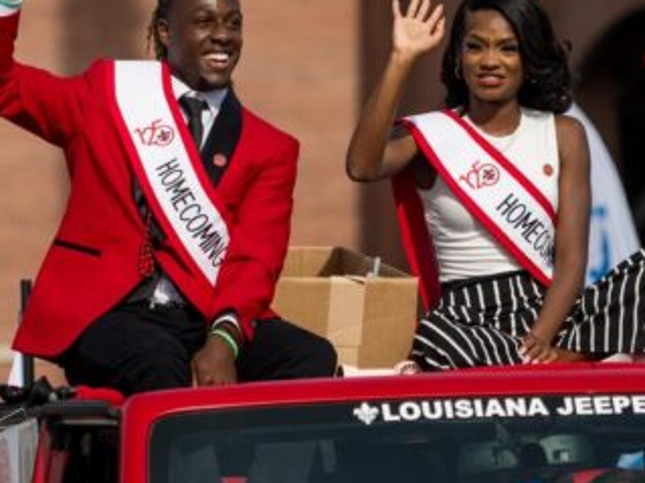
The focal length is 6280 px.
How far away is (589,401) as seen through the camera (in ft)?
40.8

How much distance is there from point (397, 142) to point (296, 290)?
44cm

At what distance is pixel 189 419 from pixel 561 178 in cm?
282

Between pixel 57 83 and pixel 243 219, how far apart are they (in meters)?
0.66

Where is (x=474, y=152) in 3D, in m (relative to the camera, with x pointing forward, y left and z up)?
(14.99, -0.36, 0.21)

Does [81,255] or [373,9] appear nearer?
[81,255]

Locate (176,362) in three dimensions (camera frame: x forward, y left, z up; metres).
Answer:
(13.89, 0.32, -0.27)

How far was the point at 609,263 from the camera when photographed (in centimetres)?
2770

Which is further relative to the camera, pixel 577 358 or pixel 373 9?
pixel 373 9

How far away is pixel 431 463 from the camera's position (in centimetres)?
1235

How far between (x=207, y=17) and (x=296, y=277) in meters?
1.08

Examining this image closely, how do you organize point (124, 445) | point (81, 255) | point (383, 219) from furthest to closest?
point (383, 219) → point (81, 255) → point (124, 445)

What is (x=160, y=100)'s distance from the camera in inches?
579

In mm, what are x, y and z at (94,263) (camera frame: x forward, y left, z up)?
(14464, 526, -51)

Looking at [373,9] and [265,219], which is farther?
[373,9]

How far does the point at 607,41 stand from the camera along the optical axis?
6296 cm

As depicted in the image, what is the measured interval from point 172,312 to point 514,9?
122cm

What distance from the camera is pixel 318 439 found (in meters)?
12.4

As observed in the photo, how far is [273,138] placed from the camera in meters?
14.7

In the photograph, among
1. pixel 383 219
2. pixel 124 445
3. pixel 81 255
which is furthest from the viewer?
pixel 383 219

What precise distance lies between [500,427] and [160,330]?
196cm

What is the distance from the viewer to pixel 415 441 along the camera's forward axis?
40.4 feet

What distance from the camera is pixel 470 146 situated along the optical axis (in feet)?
49.3
